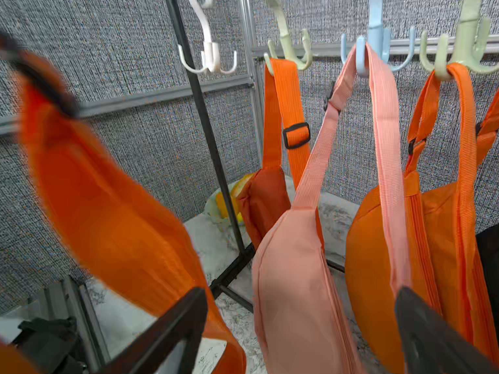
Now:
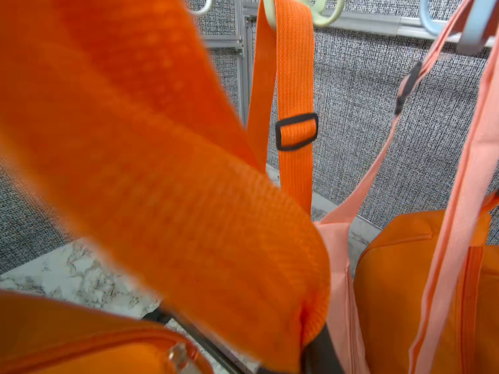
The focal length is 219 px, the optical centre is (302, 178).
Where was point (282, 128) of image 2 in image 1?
[282, 133]
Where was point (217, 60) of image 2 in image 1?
[235, 95]
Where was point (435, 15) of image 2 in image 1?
[397, 36]
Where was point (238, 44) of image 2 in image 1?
[250, 80]
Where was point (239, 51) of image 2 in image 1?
[252, 85]
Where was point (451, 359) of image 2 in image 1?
[416, 277]
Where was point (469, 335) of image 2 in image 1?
[424, 256]
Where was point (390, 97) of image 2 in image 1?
hidden
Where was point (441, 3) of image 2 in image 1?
[399, 27]
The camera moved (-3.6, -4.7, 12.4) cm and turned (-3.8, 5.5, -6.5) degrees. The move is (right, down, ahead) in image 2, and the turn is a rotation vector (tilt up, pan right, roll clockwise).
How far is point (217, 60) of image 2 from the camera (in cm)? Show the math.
Match in image 1: (235, 95)
Lens distortion: small, but non-square pixels can throw off triangulation
Estimated depth ≈ 69.8 cm
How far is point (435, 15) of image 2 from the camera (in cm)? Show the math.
Match in image 1: (397, 36)
Lens distortion: small, but non-square pixels can throw off triangulation
Estimated depth ≈ 42.1 cm
